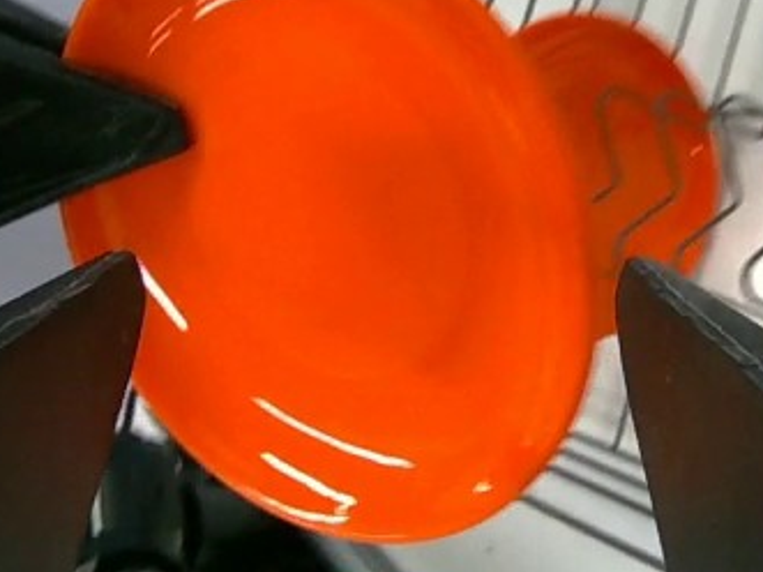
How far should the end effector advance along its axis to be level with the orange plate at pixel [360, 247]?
~4.9 cm
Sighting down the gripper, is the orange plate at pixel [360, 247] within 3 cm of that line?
no
